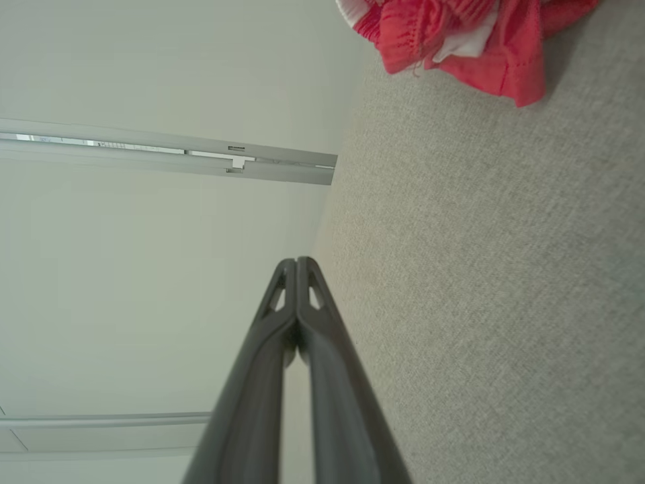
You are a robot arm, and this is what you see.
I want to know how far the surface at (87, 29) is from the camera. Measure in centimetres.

Depth: 47.1 centimetres.

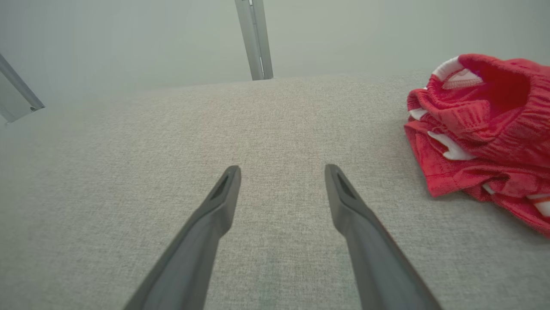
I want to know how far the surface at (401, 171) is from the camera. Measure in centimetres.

Depth: 18.0 centimetres.

